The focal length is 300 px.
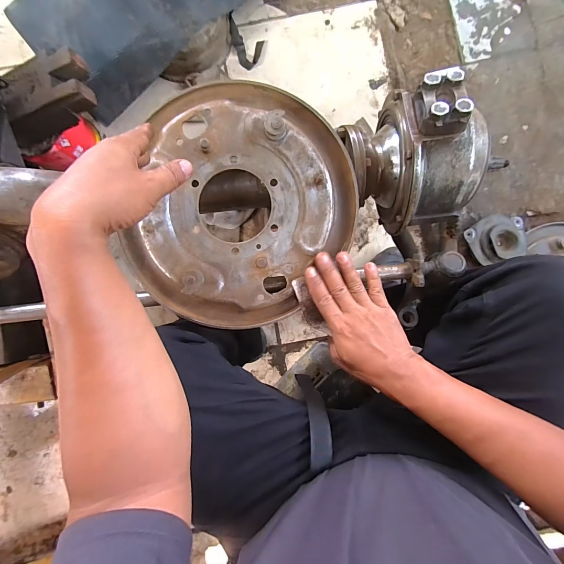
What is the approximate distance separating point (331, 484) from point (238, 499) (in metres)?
0.097

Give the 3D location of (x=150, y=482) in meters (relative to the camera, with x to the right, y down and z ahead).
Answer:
(-0.099, 0.150, 0.221)

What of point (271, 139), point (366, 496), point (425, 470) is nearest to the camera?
point (366, 496)

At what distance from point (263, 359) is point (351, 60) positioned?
2.559ft

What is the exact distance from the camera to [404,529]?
24.3 centimetres

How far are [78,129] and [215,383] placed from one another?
65.6 cm

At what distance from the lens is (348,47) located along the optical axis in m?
0.729

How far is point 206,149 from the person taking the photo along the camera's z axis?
14.07 inches

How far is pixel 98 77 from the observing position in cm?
57.0

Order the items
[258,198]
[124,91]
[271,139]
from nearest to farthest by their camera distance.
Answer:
[271,139] < [258,198] < [124,91]

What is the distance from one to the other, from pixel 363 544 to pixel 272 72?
2.838 feet

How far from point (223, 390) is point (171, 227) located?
0.204 meters

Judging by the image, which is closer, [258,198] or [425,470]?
[425,470]

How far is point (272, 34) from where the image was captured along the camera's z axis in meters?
0.712

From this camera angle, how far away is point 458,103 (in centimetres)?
32.9

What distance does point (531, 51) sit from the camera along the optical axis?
73.3 centimetres

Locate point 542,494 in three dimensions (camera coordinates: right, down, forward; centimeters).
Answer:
(21.3, 17.4, 26.1)

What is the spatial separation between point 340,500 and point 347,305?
0.631ft

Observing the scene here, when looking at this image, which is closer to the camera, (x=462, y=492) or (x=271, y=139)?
(x=462, y=492)

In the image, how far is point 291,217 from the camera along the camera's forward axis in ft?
1.228

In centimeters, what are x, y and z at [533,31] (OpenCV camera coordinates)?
(61.0, -61.2, 73.9)

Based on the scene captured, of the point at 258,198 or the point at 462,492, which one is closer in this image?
the point at 462,492

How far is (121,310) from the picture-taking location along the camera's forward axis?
0.215 metres
